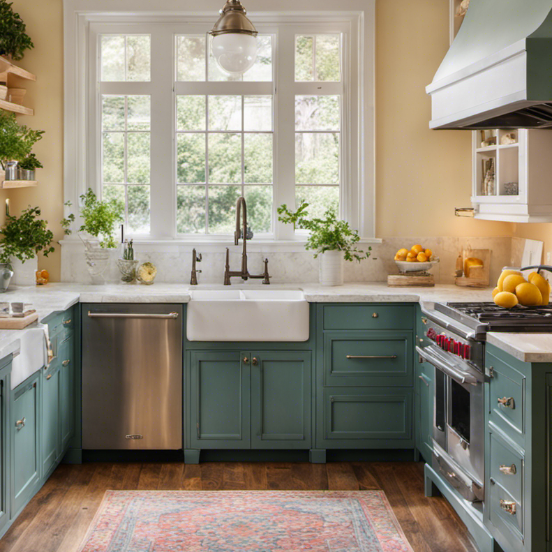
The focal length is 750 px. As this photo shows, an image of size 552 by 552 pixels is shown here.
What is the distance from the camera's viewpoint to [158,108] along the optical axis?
465 centimetres

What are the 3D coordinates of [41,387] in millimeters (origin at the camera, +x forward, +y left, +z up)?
(3418, 1076, -512)

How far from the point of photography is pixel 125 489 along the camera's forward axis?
12.2 feet

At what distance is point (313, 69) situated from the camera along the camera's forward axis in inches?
185

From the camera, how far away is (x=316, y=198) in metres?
4.75

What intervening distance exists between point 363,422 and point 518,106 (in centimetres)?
202

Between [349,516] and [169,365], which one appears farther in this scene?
[169,365]

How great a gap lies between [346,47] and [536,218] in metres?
1.72

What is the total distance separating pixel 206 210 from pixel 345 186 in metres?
0.89

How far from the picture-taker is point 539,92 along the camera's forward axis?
8.10 ft

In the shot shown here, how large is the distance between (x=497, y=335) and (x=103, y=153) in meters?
2.86

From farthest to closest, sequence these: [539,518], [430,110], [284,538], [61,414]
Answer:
[430,110] > [61,414] > [284,538] > [539,518]

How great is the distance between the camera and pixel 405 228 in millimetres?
4724

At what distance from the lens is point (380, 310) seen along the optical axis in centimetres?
408

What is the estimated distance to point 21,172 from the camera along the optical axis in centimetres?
412

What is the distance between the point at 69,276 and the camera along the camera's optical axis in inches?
183

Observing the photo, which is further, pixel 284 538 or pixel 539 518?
pixel 284 538

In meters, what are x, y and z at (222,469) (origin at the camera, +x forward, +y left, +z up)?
(4.06, 0.29, -1.04)

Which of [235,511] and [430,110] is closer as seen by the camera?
[235,511]

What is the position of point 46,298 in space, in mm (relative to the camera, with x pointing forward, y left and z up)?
(3859, 1191, -116)

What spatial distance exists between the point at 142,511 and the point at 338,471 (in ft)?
3.68

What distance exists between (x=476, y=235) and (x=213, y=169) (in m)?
1.70

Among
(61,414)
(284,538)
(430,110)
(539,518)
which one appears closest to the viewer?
(539,518)
